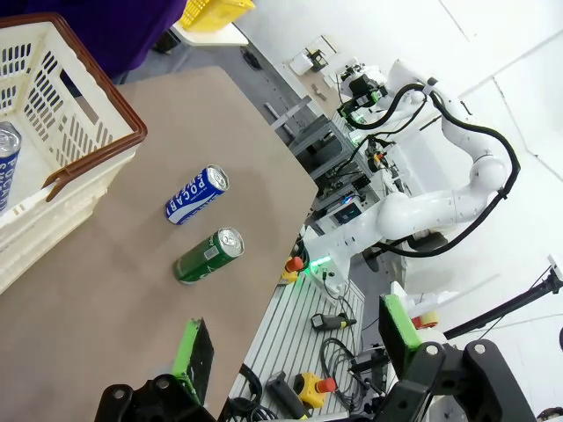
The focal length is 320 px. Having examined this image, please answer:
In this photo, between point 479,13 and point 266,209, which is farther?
point 479,13

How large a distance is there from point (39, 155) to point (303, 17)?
11.302ft

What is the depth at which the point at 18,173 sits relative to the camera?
33.7cm

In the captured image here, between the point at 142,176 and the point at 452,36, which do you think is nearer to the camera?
the point at 142,176

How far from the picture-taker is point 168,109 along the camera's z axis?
659mm

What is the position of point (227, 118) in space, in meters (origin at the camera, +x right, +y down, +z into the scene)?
(-0.134, -0.271, 0.832)

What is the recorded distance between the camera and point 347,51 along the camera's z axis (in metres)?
3.134

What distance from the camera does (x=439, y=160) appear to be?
10.503 ft

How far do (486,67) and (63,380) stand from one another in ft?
13.440

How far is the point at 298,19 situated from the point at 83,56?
343.6 centimetres

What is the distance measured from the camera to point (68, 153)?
36.5 centimetres

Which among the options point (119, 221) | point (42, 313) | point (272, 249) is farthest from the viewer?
point (272, 249)

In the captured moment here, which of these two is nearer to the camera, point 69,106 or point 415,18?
point 69,106

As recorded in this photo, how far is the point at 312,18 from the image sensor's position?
3014 mm

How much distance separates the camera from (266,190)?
81.1 centimetres

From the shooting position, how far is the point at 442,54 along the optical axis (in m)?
2.880

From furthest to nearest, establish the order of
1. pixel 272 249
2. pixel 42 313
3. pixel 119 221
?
pixel 272 249, pixel 119 221, pixel 42 313

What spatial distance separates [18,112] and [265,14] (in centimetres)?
347.1

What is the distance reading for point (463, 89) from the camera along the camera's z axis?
3.020m

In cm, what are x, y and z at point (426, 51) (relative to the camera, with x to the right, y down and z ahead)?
(164.0, -183.3, 291.5)

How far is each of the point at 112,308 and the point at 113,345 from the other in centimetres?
5.1

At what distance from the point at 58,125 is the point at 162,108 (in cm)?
31.7

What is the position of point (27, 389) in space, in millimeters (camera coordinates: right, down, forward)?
(-274, 189, 235)
